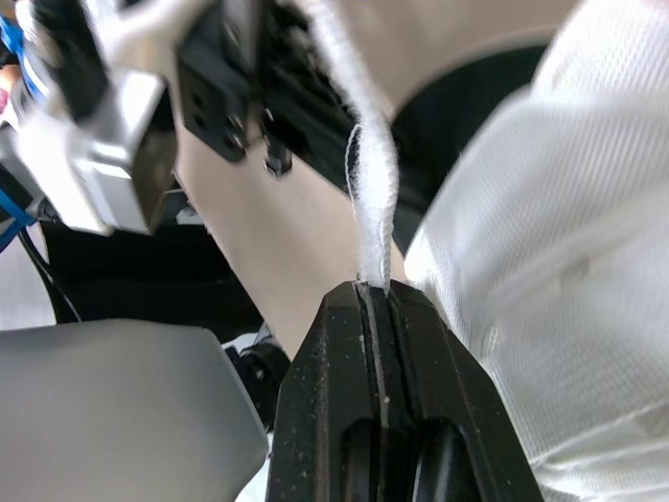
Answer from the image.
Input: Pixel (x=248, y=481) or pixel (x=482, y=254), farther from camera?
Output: Pixel (x=248, y=481)
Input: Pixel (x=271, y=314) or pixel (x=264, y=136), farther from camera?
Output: Pixel (x=271, y=314)
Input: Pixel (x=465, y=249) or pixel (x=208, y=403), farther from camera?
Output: Pixel (x=208, y=403)
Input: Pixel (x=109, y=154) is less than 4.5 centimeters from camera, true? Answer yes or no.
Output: No
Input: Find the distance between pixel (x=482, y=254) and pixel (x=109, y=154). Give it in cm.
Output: 9.8 centimeters
